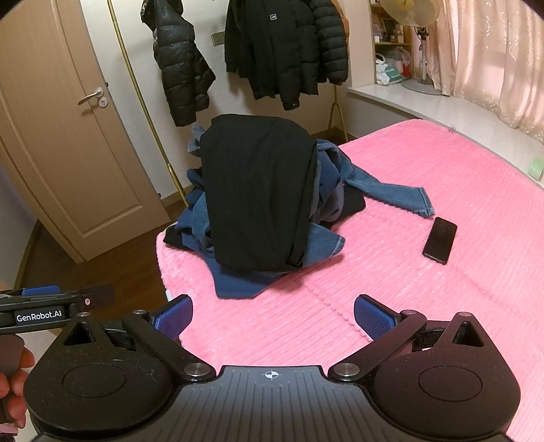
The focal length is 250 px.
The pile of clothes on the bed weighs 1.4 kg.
Operator: Looking at this photo, is the spot at pixel (317, 114) farther from the camera than the spot at pixel (90, 75)?
Robot: yes
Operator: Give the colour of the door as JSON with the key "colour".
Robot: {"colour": "brown"}
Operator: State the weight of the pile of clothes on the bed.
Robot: The pile of clothes weighs 1.4 kg.
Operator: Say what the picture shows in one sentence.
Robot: The picture shows a black gripper with blue tips in front of a pink bed with a heap of clothes and a phone on it, in a room with jackets hanging up.
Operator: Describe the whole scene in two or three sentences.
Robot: A bedroom is seen from above a bed with a pink cover, on which a pile of dark and denim clothes and a black phone are lying. Black jackets hang behind the bed, with a brown door to the left and a white ledge with a fan and pale curtains to the right. Black gripper parts with blue tips fill the bottom of the view, and a hand is holding a black handle at the lower left.
Operator: Need depth of the spot at pixel (73, 192) from the camera.
Robot: Depth: 1276mm.
Operator: Of the spot at pixel (311, 69) and the black phone near (440, 239), which has the smaller depth?
Robot: I'd say the black phone near (440, 239).
Operator: How far is the spot at pixel (329, 330) from me, looking through this camera?
Robot: Roughly 487mm from the viewpoint.
